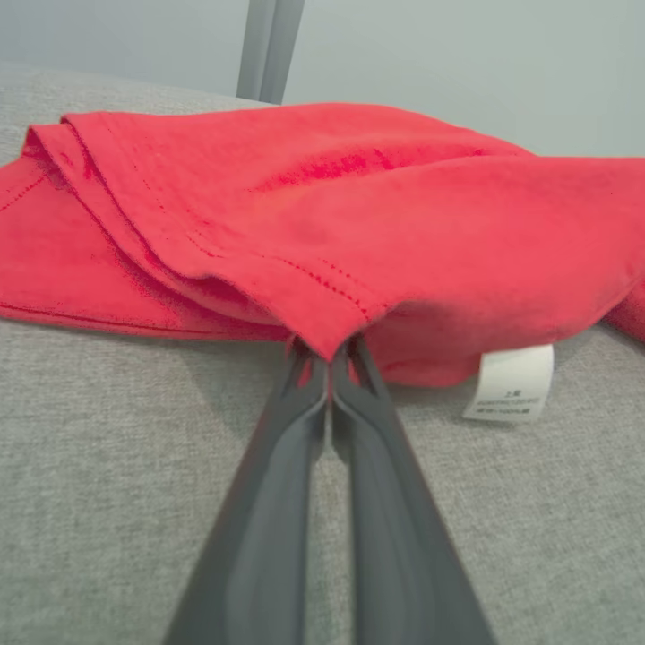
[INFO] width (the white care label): 24 mm
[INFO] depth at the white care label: 139 mm
